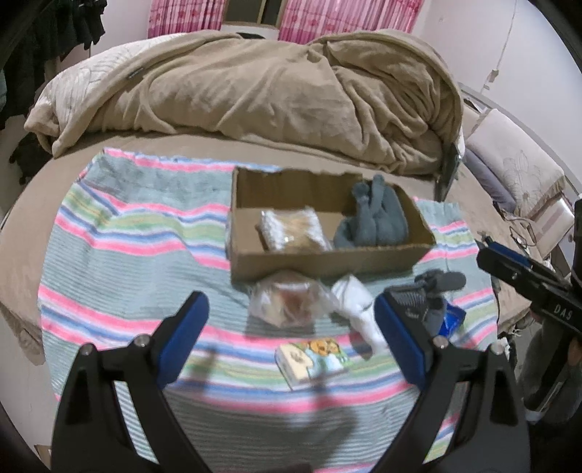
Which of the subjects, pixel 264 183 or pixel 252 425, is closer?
pixel 252 425

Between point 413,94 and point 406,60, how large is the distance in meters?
0.097

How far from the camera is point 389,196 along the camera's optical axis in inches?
12.26

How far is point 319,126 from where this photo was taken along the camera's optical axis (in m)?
0.458

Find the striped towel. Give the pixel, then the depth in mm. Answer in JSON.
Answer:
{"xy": [120, 255], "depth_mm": 220}

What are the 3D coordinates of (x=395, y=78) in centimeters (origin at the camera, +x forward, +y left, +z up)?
(41.5, -27.0, 39.7)

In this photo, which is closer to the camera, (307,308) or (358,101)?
(307,308)

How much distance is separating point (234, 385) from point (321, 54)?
2.582 ft

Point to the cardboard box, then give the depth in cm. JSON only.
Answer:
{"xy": [320, 261], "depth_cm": 21.8}

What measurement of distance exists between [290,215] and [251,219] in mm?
57

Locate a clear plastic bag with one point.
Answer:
(286, 301)

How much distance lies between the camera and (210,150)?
423 millimetres

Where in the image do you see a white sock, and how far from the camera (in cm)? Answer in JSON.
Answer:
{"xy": [355, 309], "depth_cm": 21.6}

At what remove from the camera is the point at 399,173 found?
0.570 metres

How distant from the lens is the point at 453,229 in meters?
0.423

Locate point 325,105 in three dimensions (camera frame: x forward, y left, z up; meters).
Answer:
(0.435, -0.080, 0.290)

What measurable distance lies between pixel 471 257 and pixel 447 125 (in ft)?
1.345

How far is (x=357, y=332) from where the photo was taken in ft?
0.781

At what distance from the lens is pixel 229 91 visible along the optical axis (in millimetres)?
388

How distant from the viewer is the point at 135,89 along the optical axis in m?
0.325

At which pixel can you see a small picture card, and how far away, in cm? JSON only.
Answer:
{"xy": [313, 358], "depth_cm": 18.1}
